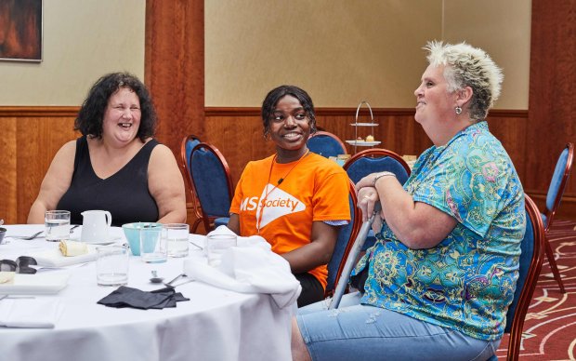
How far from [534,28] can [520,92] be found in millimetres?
681

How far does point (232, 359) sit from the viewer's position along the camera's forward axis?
5.92ft

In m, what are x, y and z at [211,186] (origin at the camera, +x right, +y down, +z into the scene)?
(-0.44, 0.03, 4.63)

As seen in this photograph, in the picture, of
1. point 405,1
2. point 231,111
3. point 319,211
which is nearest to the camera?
point 319,211

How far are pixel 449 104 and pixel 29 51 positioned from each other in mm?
4343

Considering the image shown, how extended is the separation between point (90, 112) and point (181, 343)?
198 centimetres

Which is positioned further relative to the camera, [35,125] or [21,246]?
[35,125]

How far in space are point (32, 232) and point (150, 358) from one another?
1224mm

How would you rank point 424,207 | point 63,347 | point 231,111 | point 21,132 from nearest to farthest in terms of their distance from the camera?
point 63,347, point 424,207, point 21,132, point 231,111

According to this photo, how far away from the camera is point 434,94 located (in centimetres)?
233

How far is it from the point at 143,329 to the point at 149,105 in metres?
2.00

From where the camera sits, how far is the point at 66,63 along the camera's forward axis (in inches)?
239

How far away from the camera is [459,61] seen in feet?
7.59

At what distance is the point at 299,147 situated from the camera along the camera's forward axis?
2945 mm

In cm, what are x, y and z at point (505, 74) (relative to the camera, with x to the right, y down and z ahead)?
(237, -115, 873)

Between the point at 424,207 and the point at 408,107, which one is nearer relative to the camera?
the point at 424,207

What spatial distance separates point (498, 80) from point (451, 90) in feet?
0.50

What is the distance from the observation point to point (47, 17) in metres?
5.97

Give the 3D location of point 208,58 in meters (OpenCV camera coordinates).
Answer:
(-0.71, -1.09, 7.16)

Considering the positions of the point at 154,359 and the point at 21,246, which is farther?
the point at 21,246

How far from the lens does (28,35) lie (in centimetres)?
587

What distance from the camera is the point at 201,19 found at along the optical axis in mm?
6922

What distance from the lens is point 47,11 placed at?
5961 mm
